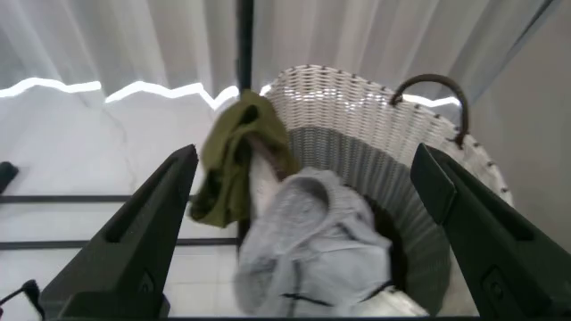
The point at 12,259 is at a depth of 70.2 centimetres.
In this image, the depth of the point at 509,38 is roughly 113.5 centimetres.
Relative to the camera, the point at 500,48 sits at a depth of 116.5 centimetres.
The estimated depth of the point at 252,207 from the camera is 46.9 centimetres.
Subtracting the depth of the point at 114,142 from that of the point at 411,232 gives -38.1 centimetres.
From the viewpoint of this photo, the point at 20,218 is 77.4 centimetres away.
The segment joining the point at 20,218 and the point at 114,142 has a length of 34.1 centimetres.
